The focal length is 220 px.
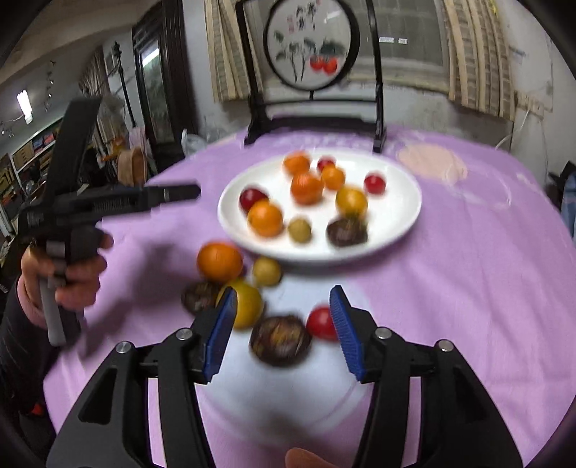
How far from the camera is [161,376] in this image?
0.052m

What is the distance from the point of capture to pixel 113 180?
2601mm

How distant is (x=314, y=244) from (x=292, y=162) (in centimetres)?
15.5

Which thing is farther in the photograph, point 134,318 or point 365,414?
point 134,318

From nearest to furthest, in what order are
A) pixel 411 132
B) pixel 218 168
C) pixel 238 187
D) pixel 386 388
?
pixel 386 388
pixel 238 187
pixel 218 168
pixel 411 132

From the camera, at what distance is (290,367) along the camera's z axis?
0.143 m

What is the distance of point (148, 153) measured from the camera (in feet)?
5.330

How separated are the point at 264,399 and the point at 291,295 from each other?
94mm

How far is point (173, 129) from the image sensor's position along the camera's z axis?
1.351 m

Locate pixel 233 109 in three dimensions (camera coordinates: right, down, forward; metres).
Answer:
(-0.347, -0.840, 1.287)

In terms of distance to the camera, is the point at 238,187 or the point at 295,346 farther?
the point at 238,187

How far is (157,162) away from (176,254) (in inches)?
74.46

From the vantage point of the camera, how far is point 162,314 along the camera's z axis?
18.9 centimetres

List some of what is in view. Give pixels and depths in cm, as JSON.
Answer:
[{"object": "dark brown fruit", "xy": [281, 340], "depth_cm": 13.9}, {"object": "red tomato", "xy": [320, 324], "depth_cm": 14.6}, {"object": "yellow fruit", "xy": [247, 304], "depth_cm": 16.1}, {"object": "orange", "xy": [219, 260], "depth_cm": 19.0}]

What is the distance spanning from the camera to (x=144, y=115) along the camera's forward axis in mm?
1428

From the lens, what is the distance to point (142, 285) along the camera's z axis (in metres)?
0.222

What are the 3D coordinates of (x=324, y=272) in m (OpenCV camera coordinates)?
(0.037, 0.035, 0.206)

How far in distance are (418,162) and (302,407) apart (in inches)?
16.72
